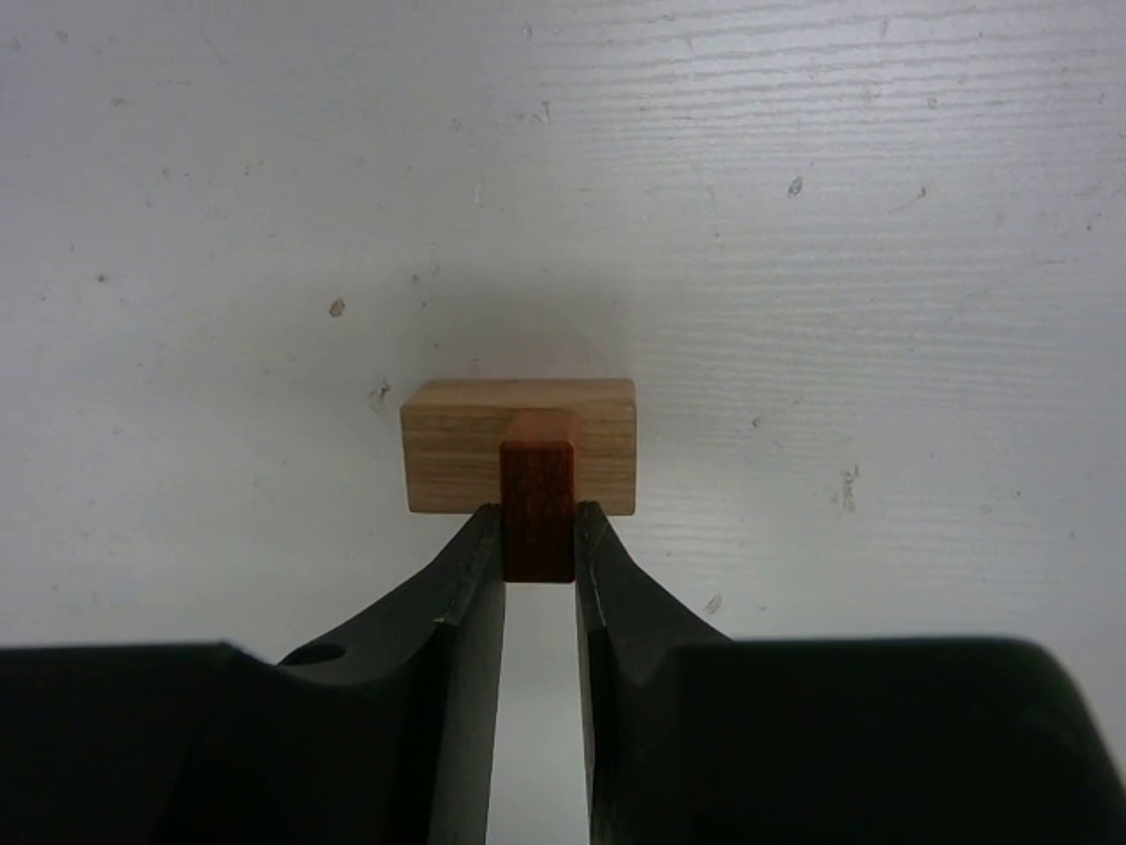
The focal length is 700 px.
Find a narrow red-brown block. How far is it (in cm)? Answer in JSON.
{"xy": [537, 448], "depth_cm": 13.4}
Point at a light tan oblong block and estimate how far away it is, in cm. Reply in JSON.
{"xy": [454, 421], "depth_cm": 17.5}
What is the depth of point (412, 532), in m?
0.22
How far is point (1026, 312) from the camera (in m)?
0.18
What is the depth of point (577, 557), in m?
0.11
